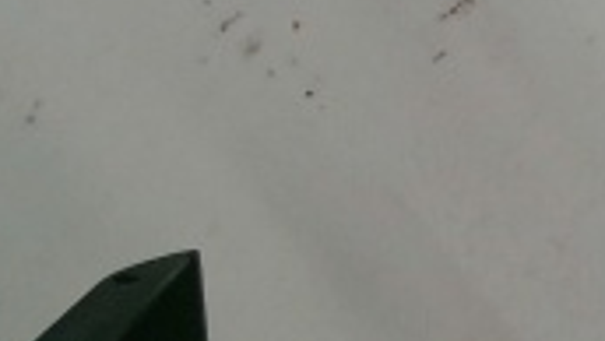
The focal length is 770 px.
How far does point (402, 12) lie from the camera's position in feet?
0.787

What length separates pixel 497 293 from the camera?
0.731 ft

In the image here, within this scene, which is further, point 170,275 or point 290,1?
point 290,1

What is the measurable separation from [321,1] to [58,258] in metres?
0.111

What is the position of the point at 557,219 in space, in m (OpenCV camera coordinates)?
(0.078, 0.015, 0.225)

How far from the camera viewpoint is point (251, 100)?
0.787 ft

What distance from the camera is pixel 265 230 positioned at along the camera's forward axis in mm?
233

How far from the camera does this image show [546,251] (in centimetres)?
22.4

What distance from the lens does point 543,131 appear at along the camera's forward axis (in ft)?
0.754

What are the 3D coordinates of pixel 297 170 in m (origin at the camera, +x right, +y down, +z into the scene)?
(-0.001, 0.000, 0.235)

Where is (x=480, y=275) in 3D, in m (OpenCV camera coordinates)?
(0.054, 0.032, 0.224)

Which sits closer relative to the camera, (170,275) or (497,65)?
(170,275)

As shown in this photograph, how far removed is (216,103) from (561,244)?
11.3 cm

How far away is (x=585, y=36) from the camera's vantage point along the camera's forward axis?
0.765 feet

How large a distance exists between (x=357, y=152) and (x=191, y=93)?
53 millimetres

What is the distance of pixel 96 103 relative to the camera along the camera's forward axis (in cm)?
24.4

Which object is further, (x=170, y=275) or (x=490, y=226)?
(x=490, y=226)

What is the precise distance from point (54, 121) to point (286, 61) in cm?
7.2

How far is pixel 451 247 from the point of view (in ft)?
0.743

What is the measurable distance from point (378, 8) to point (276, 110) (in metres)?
0.045

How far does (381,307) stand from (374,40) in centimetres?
8.2
